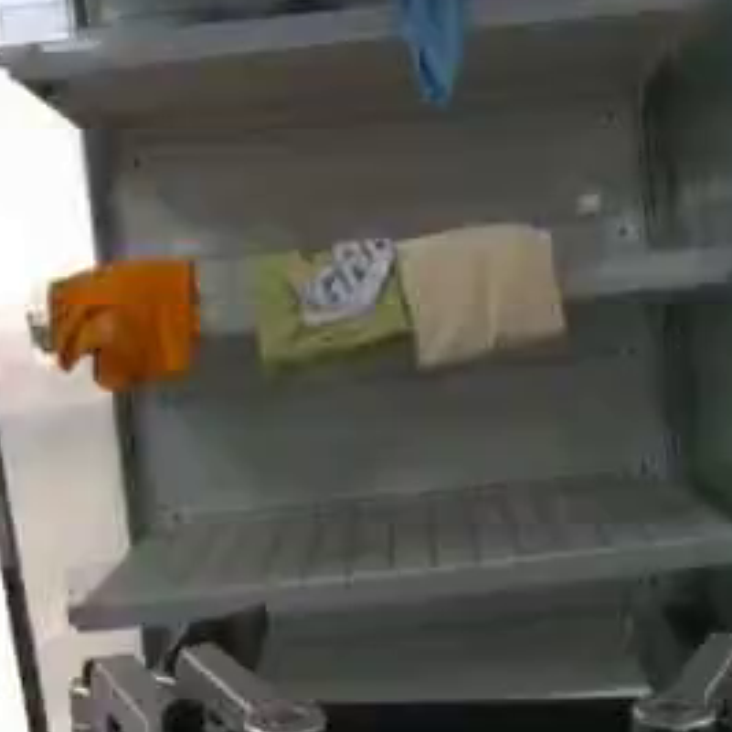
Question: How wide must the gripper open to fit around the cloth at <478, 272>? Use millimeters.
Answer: 185 millimeters.

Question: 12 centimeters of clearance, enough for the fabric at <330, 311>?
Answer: No.

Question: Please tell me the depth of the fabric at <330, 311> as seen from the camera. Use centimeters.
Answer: 112.8 centimeters.

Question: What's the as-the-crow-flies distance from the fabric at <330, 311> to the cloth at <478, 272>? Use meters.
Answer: 0.190 meters.

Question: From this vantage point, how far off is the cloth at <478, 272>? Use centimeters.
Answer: 113.4 centimeters.

